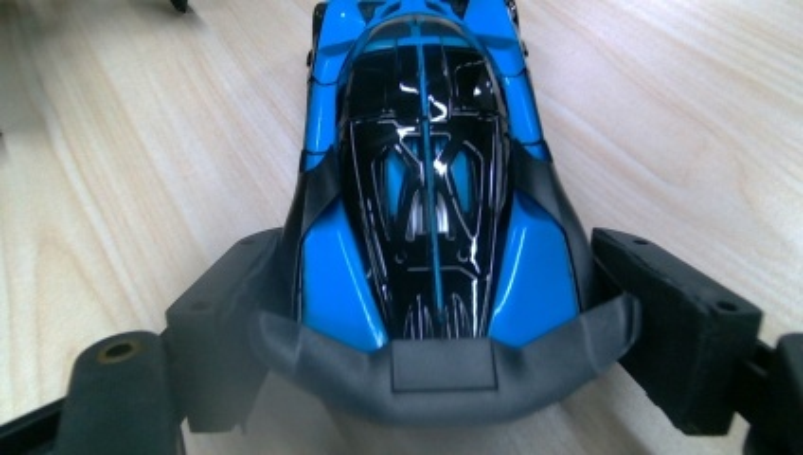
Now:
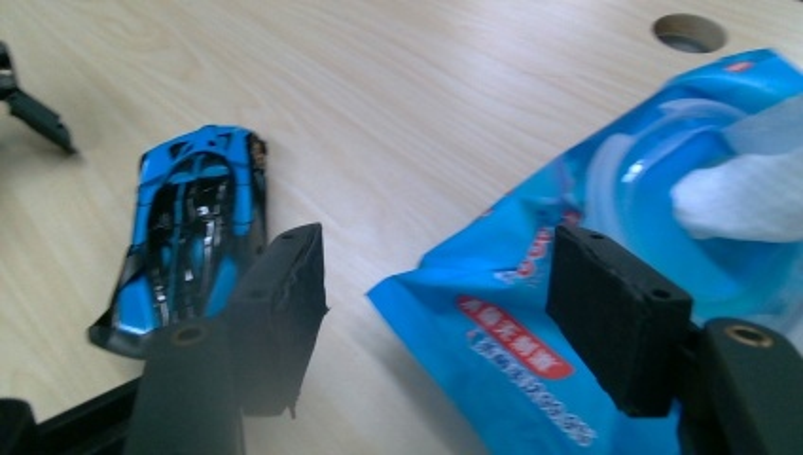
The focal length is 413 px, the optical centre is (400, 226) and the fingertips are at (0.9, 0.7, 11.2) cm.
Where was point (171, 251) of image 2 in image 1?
[410, 168]
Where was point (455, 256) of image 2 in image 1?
out of view
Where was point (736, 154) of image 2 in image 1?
out of view
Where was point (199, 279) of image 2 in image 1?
[466, 234]
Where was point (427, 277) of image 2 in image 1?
out of view
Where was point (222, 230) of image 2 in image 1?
[507, 145]
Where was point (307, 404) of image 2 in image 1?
out of view
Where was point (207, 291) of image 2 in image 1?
[491, 265]
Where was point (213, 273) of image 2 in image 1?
[498, 229]
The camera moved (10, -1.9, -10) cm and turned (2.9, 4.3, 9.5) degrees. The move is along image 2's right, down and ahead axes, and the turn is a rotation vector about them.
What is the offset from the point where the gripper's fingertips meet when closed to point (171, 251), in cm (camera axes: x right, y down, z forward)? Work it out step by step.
In image 1: (410, 168)
Lens distortion: small
Corrected for the turn = (410, 168) rotated by (-2.9, -4.3, -9.5) degrees = (371, 191)
Disparity in x = 371 − 171 = 200 px
Pixels from centre = 371 − 400 = -29 px
Depth = (focal length × move right − pixels from centre × move ahead) / disparity = (413 × 10 − (-29) × (-10)) / 200 = (4130 − 290) / 200 = 3840 / 200 = 19.2 cm
Right of the camera = (x − centre x) × depth / focal length = (171 − 400) × 19.2 / 413 = -10.6 cm
Down from the camera = (y − centre y) × depth / focal length = (251 − 226) × 19.2 / 413 = 1.2 cm
Offset = (right, down, depth) − fingertips = (-10.6, 1.2, 19.2) − (0.9, 0.7, 11.2) = (-11.5, 0.5, 8.0) cm
Between the fingers? no
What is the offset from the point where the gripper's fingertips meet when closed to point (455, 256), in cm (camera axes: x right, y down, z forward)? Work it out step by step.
In image 1: out of view, so can't triangulate
Depth by eye ≈ 16.7 cm
Right of the camera = (x − centre x) × depth / focal length = (455 − 400) × 16.7 / 413 = 2.2 cm
Down from the camera = (y − centre y) × depth / focal length = (256 − 226) × 16.7 / 413 = 1.2 cm
Offset = (right, down, depth) − fingertips = (2.2, 1.2, 16.7) − (0.9, 0.7, 11.2) = (1.3, 0.5, 5.5) cm
Between the fingers? no
